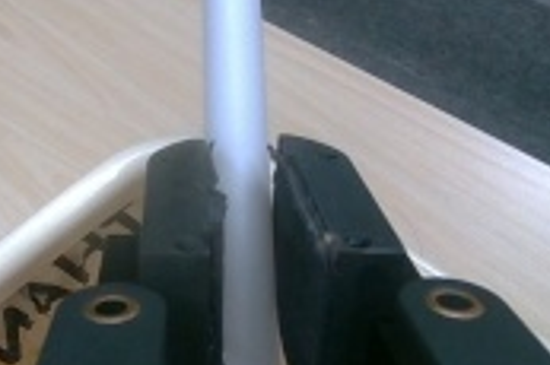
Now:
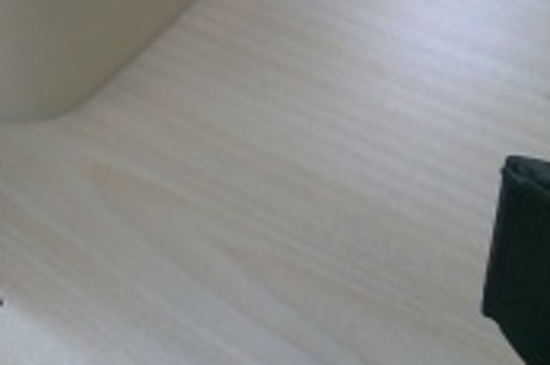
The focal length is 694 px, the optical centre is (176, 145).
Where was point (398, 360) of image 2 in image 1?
out of view
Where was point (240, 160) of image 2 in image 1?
out of view
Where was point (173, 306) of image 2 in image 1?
out of view
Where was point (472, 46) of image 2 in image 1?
out of view
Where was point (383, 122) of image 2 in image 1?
out of view
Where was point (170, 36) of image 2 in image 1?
out of view
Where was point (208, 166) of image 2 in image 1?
out of view
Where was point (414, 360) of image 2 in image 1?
out of view
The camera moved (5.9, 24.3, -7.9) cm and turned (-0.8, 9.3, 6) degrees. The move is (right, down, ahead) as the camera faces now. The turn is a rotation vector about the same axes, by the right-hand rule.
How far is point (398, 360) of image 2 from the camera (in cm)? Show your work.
Same point in image 1: out of view, so can't triangulate
Estimated depth ≈ 18.4 cm
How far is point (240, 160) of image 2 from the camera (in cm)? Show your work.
Same point in image 1: out of view, so can't triangulate
Estimated depth ≈ 22.7 cm
